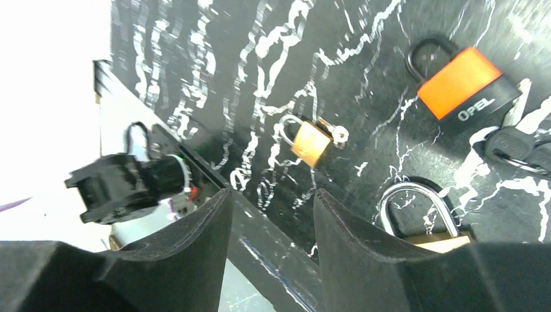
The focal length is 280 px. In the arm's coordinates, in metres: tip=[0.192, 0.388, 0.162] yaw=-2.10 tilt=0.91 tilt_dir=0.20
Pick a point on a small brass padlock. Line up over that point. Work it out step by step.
Small brass padlock: pixel (312, 140)
Spot straight below the gripper: (365, 149)
Offset right in the picture ≈ -0.049 m
Offset up in the picture ≈ 0.004 m
Picture right, in the arm's axes = (cos(yaw), sin(yaw)) = (cos(-2.10), sin(-2.10)) = (-0.505, -0.863)
Picture up, in the arm's axes = (-sin(yaw), cos(yaw)) = (0.863, -0.505)
Move = offset right × picture right + offset up × picture up = -0.049 × (-0.505, -0.863) + 0.004 × (0.863, -0.505) = (0.028, 0.040) m
New position = tip + move = (0.192, 0.388) + (0.028, 0.040) = (0.220, 0.428) m
Length of the move = √(0.028² + 0.040²) = 0.049 m
Lined up before the move (within 0.02 m)? 0.049 ≥ 0.02, so no
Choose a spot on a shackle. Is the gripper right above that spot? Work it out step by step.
Shackle: pixel (412, 186)
Spot straight below the gripper: (365, 149)
Offset right in the picture ≈ 0.042 m
Offset up in the picture ≈ -0.025 m
Picture right, in the arm's axes = (cos(yaw), sin(yaw)) = (cos(-2.10), sin(-2.10)) = (-0.505, -0.863)
Picture up, in the arm's axes = (-sin(yaw), cos(yaw)) = (0.863, -0.505)
Move = offset right × picture right + offset up × picture up = 0.042 × (-0.505, -0.863) + (-0.025) × (0.863, -0.505) = (-0.043, -0.024) m
New position = tip + move = (0.192, 0.388) + (-0.043, -0.024) = (0.149, 0.364) m
Length of the move = √((-0.043)² + (-0.024)²) = 0.049 m
Lined up (within 0.02 m)? 0.049 ≥ 0.02, so no
